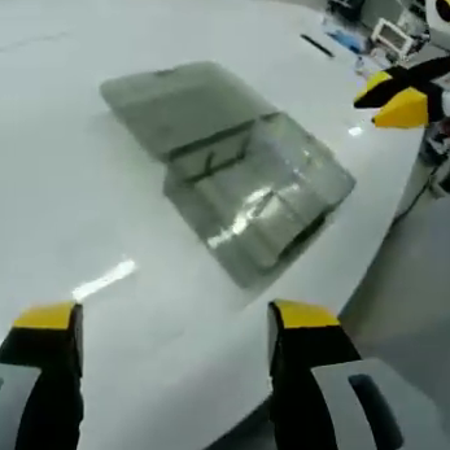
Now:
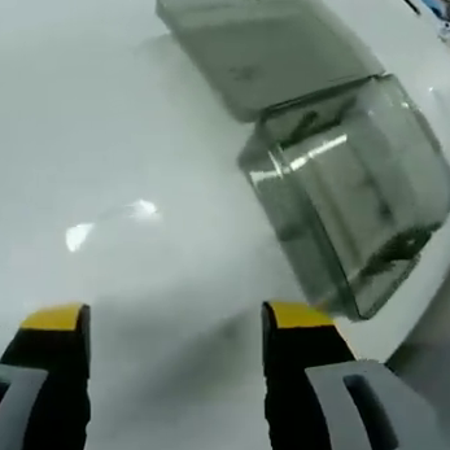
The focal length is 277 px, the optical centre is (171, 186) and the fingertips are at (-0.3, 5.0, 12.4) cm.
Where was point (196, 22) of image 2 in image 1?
[129, 100]
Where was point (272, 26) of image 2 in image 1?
[186, 94]
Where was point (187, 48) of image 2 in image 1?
[122, 119]
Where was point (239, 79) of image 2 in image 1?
[159, 135]
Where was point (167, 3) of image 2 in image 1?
[107, 88]
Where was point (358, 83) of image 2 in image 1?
[249, 123]
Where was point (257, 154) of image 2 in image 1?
[174, 185]
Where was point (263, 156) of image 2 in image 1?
[179, 186]
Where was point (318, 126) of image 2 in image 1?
[223, 161]
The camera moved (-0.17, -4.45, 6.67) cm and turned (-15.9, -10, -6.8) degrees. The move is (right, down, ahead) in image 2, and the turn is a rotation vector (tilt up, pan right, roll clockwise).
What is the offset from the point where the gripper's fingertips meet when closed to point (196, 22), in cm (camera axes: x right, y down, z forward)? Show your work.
Match in image 1: (129, 100)
Lens distortion: too large to triangulate
Estimated depth ≈ 17.1 cm
Right of the camera ≈ 1.8 cm
Down from the camera ≈ -11.6 cm
Offset = (right, down, depth) - fingertips = (1.8, -11.6, 17.1) - (-0.3, 5.0, 12.4) = (2.1, -16.6, 4.7) cm
Between the fingers? no
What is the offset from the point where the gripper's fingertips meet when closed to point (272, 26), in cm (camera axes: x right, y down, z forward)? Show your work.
Match in image 1: (186, 94)
Lens distortion: too large to triangulate
Estimated depth ≈ 19.2 cm
Right of the camera ≈ 8.5 cm
Down from the camera ≈ -13.4 cm
Offset = (right, down, depth) - fingertips = (8.5, -13.4, 19.2) - (-0.3, 5.0, 12.4) = (8.8, -18.4, 6.8) cm
Between the fingers? no
